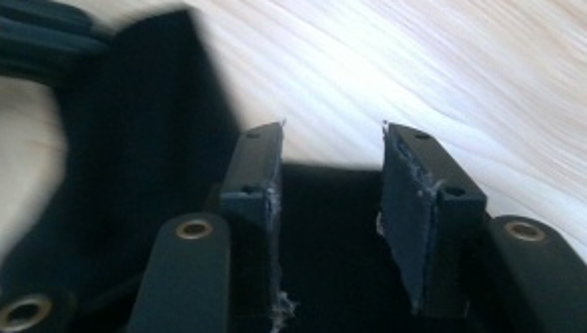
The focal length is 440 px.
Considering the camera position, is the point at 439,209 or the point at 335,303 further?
the point at 335,303

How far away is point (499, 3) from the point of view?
18.0 centimetres

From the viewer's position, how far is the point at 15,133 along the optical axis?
19.6cm

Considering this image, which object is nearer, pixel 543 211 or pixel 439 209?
pixel 439 209

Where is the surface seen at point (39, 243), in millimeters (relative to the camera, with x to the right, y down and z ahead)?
(-104, 31, 178)

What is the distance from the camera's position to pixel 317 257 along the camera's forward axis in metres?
0.15

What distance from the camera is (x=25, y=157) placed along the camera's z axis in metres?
0.19

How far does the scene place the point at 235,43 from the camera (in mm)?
193

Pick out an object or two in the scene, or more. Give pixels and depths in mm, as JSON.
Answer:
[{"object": "dark cloth", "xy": [145, 103], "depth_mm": 185}]

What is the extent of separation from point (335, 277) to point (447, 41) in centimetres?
10.7

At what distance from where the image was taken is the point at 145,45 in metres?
0.19

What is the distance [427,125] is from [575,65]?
0.06 metres

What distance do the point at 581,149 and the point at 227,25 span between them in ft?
0.50

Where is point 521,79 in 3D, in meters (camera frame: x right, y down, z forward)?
(0.090, -0.034, 0.169)

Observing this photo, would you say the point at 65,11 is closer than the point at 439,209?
No

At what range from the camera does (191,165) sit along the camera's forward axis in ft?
0.58

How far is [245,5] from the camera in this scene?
0.650 feet
